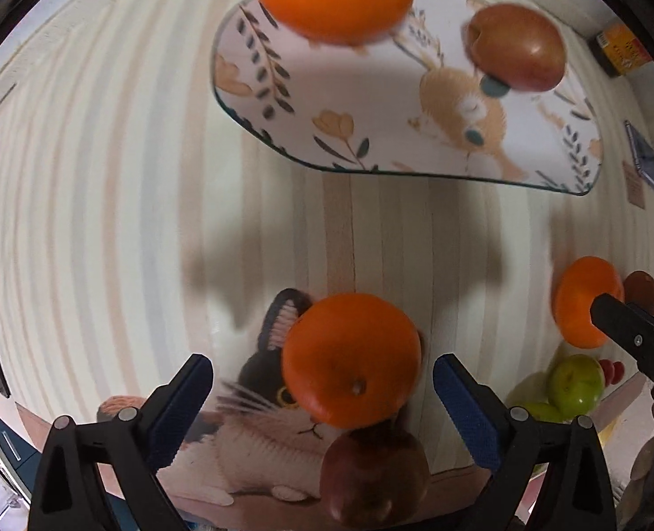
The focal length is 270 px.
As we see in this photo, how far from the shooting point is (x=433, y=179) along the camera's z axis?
14.1 cm

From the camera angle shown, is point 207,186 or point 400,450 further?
point 207,186

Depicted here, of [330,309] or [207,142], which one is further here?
[207,142]

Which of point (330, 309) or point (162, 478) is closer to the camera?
point (330, 309)

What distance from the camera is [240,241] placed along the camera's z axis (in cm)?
14.0

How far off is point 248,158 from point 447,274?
0.420ft

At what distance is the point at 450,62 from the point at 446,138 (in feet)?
0.21

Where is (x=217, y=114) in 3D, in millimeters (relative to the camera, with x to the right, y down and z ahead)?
(-64, -90, 134)

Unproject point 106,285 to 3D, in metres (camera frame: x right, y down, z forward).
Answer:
(-0.146, 0.012, 0.138)

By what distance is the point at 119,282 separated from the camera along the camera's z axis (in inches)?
5.43

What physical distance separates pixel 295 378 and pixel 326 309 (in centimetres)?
3.2

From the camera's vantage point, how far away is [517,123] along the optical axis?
0.13 meters

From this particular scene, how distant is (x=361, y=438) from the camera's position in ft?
0.42

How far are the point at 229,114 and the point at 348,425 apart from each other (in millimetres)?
151

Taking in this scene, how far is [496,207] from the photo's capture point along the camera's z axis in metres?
0.14

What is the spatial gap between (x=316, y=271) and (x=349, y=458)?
4.03 inches

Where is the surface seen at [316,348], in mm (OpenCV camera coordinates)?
(-4, 32, 103)

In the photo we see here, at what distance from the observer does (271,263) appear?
141 millimetres

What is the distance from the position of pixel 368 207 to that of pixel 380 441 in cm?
12.7

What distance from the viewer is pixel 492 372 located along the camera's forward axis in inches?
5.93

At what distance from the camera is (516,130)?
0.436 feet
